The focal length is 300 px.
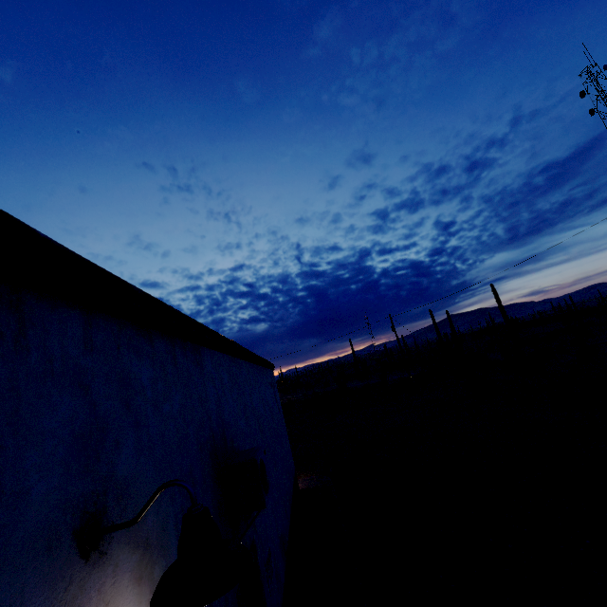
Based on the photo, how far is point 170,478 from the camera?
234 centimetres

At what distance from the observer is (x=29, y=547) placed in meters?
1.17

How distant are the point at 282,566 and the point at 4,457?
609 centimetres

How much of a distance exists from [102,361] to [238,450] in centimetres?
318

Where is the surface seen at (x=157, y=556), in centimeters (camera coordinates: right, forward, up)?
(-94, 195, -163)

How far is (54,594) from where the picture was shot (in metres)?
1.22

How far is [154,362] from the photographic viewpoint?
2.54 m

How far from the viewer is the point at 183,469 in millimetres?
2600

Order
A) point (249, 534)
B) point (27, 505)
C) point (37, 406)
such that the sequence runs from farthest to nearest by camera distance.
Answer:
point (249, 534) > point (37, 406) > point (27, 505)

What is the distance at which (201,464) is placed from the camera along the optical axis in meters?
3.01

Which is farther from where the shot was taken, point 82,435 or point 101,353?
point 101,353

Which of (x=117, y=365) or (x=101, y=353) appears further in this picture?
(x=117, y=365)

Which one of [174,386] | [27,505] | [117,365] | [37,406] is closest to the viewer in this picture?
[27,505]

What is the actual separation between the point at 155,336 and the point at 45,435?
1.36 m

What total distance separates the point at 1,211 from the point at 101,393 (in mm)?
1051

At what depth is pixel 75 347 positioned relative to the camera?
1.67m

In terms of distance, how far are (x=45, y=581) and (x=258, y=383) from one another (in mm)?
6896

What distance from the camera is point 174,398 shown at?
275 centimetres

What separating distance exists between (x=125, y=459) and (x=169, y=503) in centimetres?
64

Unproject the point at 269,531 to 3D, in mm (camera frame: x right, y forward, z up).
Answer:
(-579, 5215, -3919)

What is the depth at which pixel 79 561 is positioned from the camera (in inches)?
54.0

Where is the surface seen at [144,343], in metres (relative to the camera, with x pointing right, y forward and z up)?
(-1.29, 2.46, -0.33)

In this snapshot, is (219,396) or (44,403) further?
(219,396)
